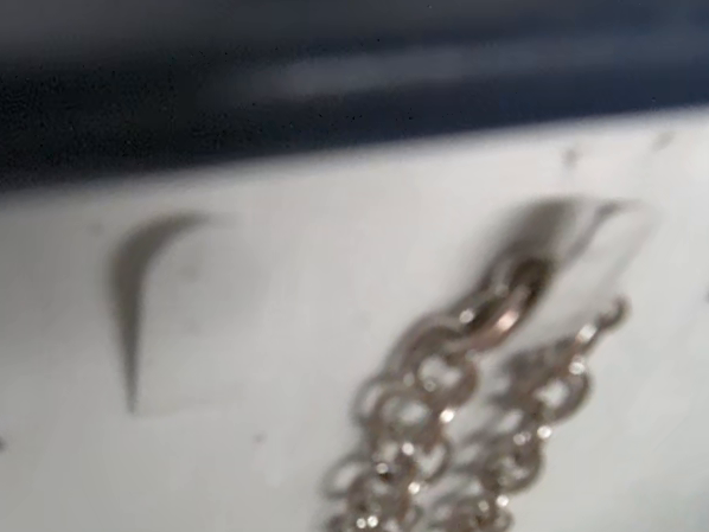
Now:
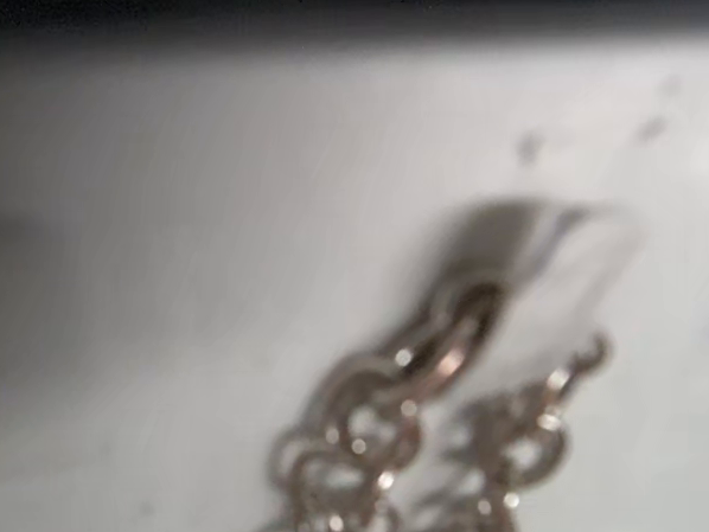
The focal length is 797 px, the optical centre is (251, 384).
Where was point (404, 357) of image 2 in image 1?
moved
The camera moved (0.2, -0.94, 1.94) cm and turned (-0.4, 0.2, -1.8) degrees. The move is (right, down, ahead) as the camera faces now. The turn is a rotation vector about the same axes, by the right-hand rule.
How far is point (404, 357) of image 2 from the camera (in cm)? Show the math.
In image 1: it moved, so can't triangulate
Depth ~ 5.4 cm
